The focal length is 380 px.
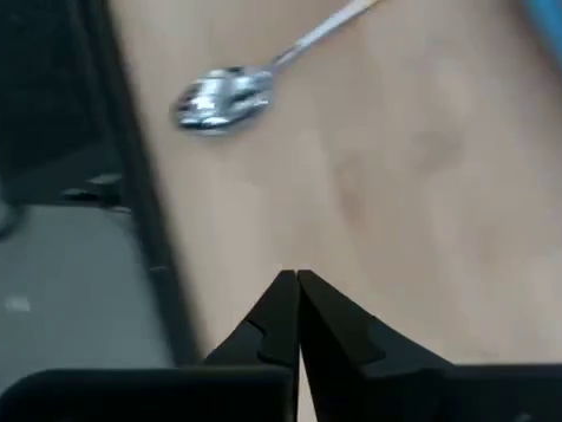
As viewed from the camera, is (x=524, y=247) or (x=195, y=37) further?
(x=195, y=37)

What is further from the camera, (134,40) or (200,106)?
(134,40)

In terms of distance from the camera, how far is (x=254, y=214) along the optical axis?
245mm

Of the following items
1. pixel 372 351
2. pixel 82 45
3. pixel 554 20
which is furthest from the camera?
pixel 82 45

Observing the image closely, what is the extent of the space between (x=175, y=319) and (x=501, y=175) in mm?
212

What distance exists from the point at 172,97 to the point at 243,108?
0.05 metres

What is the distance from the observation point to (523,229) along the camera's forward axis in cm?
22.7

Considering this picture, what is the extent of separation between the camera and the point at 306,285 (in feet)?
0.31

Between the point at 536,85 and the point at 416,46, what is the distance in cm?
7.1

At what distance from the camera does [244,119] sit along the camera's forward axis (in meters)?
0.24

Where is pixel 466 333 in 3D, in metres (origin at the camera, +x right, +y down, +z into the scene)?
(0.108, 0.072, 0.229)

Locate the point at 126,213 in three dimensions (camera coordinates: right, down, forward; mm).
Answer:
(-98, 2, 237)

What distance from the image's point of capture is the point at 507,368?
37 millimetres

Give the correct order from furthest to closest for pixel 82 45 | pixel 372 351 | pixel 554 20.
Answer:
pixel 82 45 → pixel 554 20 → pixel 372 351

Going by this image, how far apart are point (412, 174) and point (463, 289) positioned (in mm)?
73

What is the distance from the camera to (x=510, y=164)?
228mm

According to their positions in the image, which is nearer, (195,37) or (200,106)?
(200,106)

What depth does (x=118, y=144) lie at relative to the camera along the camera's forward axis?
238 millimetres

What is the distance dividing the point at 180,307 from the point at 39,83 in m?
0.19

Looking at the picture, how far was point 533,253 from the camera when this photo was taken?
0.23 metres

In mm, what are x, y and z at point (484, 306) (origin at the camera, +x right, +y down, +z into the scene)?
(118, 56, 228)

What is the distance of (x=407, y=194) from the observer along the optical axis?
234mm

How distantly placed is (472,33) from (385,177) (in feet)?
0.32
